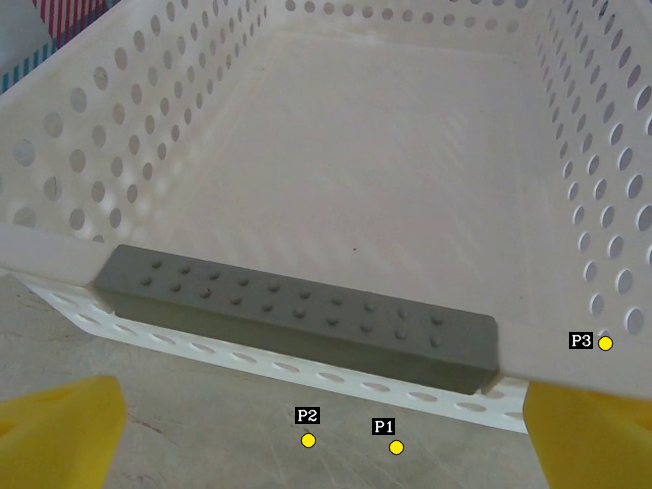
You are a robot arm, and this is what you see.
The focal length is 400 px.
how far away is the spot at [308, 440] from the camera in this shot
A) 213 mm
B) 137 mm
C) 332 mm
B) 137 mm
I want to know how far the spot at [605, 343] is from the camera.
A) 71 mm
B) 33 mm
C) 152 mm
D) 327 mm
A) 71 mm
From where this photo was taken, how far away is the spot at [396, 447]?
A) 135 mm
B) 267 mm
A) 135 mm
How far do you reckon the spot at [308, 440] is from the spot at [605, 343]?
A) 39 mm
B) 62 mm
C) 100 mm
C) 100 mm
